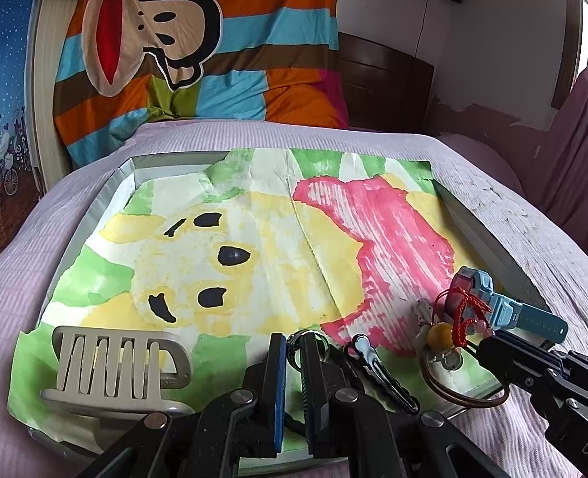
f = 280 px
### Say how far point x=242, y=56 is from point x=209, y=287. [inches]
Somewhere around 48.3 in.

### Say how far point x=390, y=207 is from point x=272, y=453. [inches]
Somewhere around 10.2 in.

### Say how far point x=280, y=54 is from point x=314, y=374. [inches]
Somewhere around 52.5 in.

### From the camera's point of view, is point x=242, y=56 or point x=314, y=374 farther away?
Point x=242, y=56 is the more distant one.

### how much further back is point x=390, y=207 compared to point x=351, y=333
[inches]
Point x=390, y=207 is farther by 4.7 in.

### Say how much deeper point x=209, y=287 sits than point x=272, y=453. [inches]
Roughly 4.2 in.

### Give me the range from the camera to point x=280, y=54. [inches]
Approximately 42.1 in.

